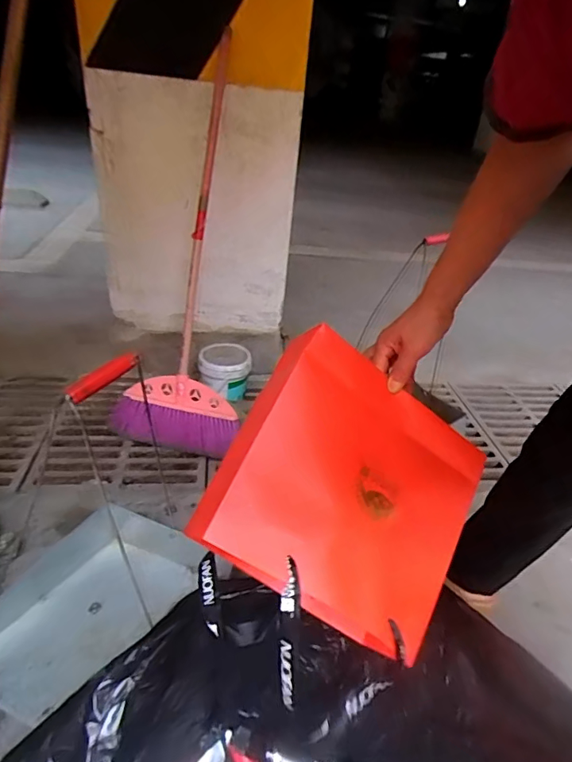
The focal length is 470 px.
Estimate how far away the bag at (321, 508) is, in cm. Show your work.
Edges: (243, 422), (454, 553)
Physical size: about 26.9 cm
Size in the image = sqrt((454 - 243)^2 + (553 - 422)^2) = 248 px
Depth = focal length * physical size / size in the image = 470 * 26.9 / 248 = 51.0 cm
